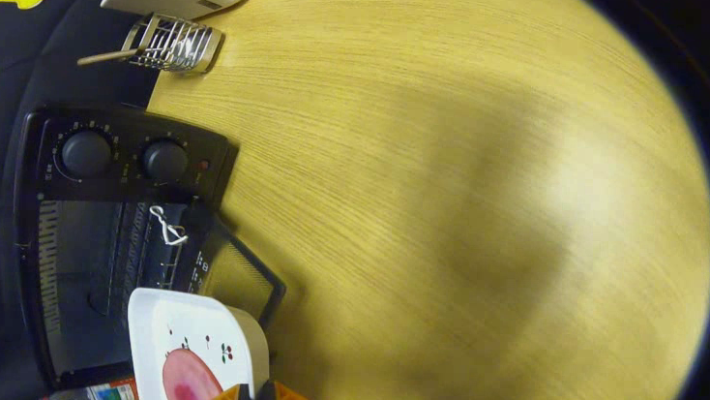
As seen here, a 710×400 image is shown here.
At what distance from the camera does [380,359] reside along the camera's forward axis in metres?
0.188

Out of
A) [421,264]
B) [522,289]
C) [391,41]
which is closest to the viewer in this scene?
[522,289]

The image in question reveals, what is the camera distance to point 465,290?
0.582ft

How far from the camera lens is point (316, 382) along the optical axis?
0.203 m

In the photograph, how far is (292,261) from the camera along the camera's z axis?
23.6 cm

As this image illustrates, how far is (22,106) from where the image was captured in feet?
0.999

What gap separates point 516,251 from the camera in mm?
169

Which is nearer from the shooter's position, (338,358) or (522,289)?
(522,289)

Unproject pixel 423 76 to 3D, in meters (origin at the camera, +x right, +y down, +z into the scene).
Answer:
(0.058, -0.107, 0.217)

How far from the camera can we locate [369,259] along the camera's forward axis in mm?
210

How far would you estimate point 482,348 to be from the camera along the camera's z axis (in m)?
0.162

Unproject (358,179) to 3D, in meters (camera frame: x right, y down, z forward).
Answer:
(0.003, -0.017, 0.225)

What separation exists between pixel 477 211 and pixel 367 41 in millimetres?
185

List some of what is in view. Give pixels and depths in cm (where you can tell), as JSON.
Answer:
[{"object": "white square plate", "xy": [194, 336]}, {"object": "wooden table", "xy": [456, 191], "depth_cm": 19.4}, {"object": "wooden handle", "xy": [109, 57]}, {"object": "small bottle", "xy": [88, 399]}, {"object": "black toaster oven", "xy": [117, 239]}]

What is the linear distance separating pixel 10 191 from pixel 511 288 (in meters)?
0.756

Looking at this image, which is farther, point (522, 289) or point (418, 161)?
point (418, 161)

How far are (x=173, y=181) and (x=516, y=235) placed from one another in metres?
0.259

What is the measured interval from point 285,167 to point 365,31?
0.167 meters
